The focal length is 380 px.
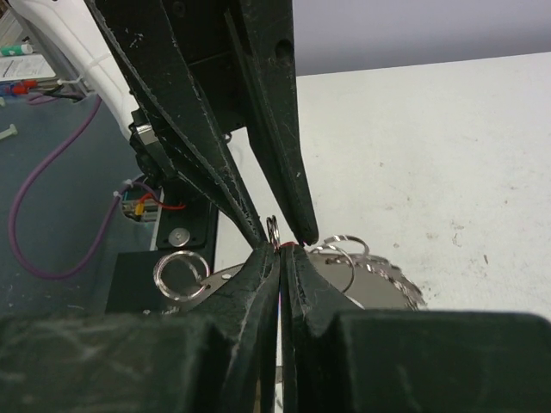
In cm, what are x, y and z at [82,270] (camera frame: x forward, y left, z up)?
(51.8, 26.4, -8.8)

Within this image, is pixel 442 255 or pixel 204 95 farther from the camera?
pixel 442 255

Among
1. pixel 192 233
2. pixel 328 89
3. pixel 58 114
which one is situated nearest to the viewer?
pixel 192 233

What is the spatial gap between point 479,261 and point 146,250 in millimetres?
438

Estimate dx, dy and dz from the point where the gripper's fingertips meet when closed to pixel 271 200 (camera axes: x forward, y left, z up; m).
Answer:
(0.399, 0.007, 0.027)

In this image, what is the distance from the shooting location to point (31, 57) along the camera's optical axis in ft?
2.697

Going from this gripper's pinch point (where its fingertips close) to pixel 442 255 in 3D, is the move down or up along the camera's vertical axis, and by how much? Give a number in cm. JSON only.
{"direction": "down", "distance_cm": 4.5}

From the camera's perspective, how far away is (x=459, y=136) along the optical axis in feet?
1.879

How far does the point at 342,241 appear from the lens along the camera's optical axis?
0.493m

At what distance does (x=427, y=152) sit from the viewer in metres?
0.563

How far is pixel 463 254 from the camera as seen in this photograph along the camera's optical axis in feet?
1.526

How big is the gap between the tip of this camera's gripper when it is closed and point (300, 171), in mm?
33

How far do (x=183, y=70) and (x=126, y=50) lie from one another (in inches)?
0.75

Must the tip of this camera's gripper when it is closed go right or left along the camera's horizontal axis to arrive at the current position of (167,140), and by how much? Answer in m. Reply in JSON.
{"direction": "left", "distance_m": 0.052}

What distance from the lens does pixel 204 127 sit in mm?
141

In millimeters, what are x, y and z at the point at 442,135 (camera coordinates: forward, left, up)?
(578, -264, 112)

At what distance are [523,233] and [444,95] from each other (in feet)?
0.907

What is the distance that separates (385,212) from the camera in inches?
20.20

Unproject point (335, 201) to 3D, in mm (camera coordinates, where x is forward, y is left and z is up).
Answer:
(533, -86, 7)

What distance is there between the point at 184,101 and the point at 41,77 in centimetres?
80.6

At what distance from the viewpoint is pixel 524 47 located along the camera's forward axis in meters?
0.692

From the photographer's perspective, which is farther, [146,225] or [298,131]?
[146,225]

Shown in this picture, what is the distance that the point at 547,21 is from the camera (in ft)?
2.133

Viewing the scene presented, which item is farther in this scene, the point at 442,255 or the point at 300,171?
the point at 442,255

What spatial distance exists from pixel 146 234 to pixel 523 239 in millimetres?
507

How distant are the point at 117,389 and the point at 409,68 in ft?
2.449

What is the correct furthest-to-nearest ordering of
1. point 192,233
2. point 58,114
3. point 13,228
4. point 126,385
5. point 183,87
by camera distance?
point 58,114
point 13,228
point 192,233
point 183,87
point 126,385
